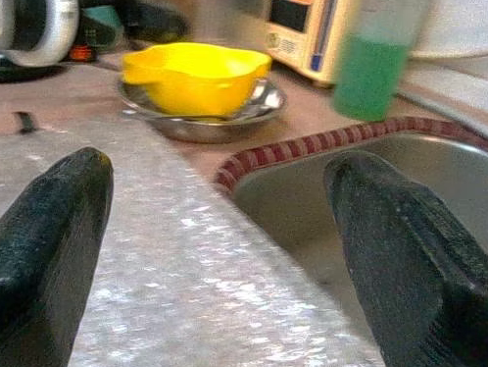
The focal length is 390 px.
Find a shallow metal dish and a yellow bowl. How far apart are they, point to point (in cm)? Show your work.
Shallow metal dish: at (209, 131), depth ≈ 32.5 cm
Yellow bowl: at (187, 78), depth ≈ 32.2 cm
Difference across the image ≈ 4.8 cm
Depth difference = 32.5 - 32.2 = 0.3 cm
Distance = √(difference across the image² + depth difference²) = √(4.8² + 0.3²) = 4.8 cm
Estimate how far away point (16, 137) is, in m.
0.293
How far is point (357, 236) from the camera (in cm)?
8.6
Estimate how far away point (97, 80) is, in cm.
44.8
